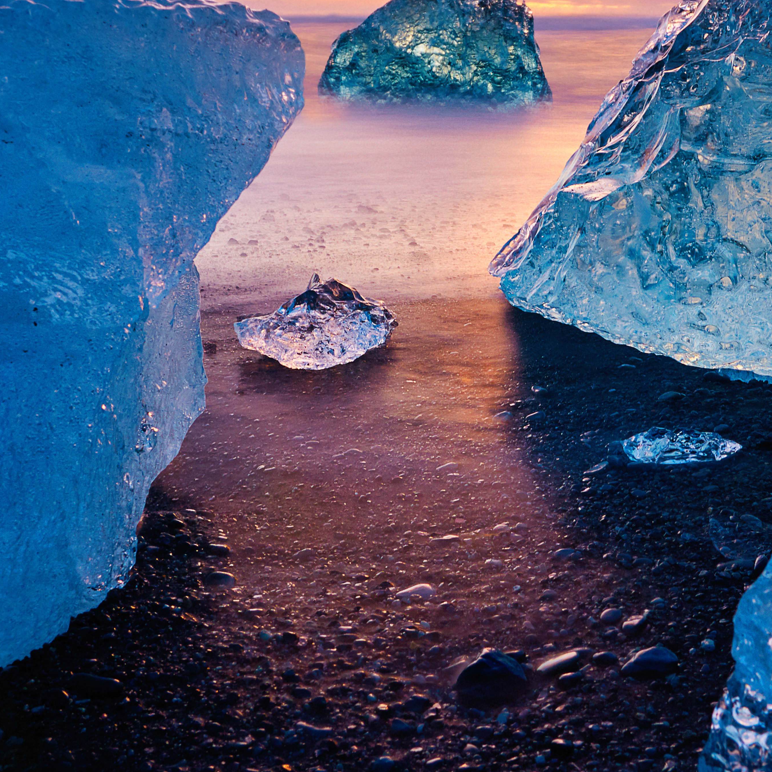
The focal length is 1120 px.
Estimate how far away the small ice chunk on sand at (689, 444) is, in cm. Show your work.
Edge pixels: (623, 442), (741, 449)
Physical span ≈ 34.9 cm
Span in pixels = √((741 − 623)² + (449 − 442)²) = 118 px
Depth = focal length × physical span ÷ span in pixels = 1120 × 34.9 ÷ 118 = 331.3 cm
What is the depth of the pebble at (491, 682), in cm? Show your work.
Edge pixels: (454, 683), (529, 683)
Physical span ≈ 14.9 cm
Span in pixels = 529 − 454 = 75 px
Depth = focal length × physical span ÷ span in pixels = 1120 × 14.9 ÷ 75 = 222.5 cm
